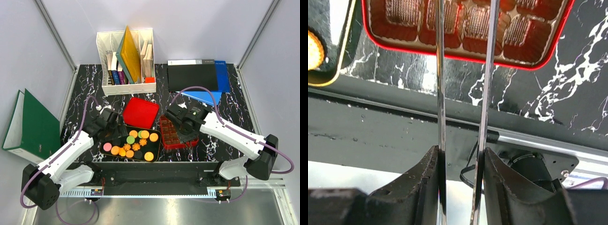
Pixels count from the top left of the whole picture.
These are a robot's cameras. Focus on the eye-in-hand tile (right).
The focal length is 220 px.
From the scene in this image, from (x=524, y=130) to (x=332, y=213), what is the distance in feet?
1.19

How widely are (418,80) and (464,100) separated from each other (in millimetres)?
68

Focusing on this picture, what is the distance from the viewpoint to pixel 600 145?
39.7 cm

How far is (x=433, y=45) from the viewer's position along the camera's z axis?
0.711 ft

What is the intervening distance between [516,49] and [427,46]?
4.11 inches

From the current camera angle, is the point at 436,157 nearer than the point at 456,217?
Yes

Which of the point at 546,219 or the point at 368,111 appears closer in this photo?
the point at 546,219

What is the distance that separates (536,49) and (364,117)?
244 millimetres

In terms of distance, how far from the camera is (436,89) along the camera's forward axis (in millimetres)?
296

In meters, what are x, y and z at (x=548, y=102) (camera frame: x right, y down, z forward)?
(0.136, -0.015, 0.320)

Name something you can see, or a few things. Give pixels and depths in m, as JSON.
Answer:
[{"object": "red tin", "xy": [529, 32], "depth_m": 0.251}]

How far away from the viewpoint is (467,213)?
0.46 m

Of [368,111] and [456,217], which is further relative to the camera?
[456,217]

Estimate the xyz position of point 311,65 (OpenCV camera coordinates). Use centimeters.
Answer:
(-16.7, -5.4, 25.3)

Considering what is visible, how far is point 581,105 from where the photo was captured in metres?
0.33

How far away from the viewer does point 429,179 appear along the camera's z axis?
0.288 feet

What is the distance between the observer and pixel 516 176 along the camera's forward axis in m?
0.09

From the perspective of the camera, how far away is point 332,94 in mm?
303
